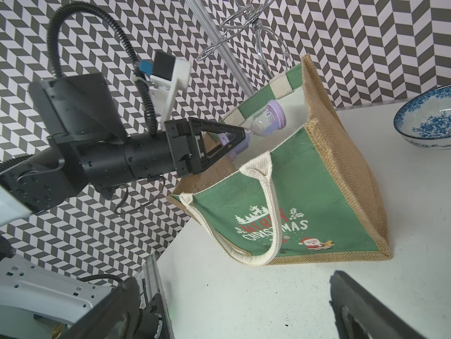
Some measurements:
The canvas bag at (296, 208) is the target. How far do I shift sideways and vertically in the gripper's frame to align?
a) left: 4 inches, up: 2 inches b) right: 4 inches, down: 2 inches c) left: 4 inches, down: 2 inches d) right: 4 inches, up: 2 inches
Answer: b) right: 4 inches, down: 2 inches
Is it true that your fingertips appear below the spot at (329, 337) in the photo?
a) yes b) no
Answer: b) no
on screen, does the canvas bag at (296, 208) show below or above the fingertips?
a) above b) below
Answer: a) above
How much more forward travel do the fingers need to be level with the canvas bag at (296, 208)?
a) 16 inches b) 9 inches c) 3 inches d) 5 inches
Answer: d) 5 inches
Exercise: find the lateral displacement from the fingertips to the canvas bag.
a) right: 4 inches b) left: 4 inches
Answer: a) right: 4 inches
